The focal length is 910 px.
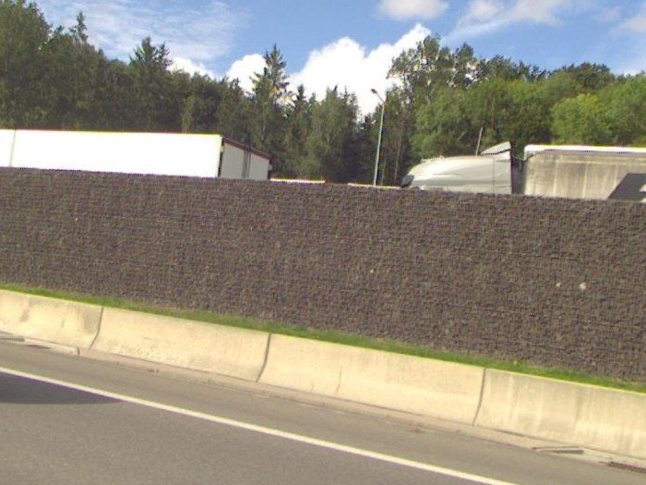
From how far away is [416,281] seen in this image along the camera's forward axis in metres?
17.3

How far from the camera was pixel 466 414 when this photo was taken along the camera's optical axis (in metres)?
12.6

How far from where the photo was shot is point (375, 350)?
16.6 m

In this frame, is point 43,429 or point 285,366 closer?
point 43,429

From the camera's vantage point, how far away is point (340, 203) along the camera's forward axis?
717 inches

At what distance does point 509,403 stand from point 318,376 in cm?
291

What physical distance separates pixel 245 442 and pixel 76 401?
230cm

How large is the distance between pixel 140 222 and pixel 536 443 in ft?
38.1

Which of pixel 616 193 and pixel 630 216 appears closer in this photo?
pixel 630 216

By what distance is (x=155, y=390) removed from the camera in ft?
39.6

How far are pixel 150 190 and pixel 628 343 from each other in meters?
10.6

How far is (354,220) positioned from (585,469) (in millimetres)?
8442

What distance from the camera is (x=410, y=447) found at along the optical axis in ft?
33.4

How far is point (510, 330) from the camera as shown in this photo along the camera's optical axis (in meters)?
16.4

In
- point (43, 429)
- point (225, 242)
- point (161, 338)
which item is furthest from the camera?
point (225, 242)

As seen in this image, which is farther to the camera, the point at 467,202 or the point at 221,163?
the point at 221,163

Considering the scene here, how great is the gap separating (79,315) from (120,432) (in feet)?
26.8

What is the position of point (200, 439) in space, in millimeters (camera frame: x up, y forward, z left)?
(-1837, 8728, 1194)

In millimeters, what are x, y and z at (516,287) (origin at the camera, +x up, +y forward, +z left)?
(-787, 16422, -3412)

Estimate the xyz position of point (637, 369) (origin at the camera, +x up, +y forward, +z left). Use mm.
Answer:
(-2044, 15336, -5190)

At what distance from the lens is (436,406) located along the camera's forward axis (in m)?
12.8

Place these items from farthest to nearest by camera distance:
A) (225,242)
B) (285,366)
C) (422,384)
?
(225,242) > (285,366) > (422,384)

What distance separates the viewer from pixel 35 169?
2708 centimetres
